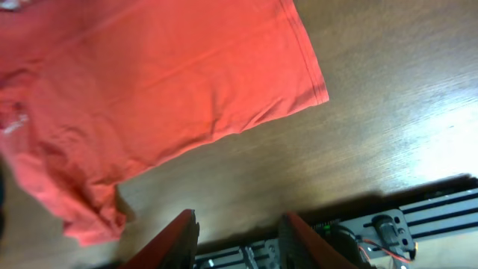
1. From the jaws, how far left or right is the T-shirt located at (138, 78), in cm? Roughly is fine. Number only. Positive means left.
+16
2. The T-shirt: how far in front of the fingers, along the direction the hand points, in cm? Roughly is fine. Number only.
32
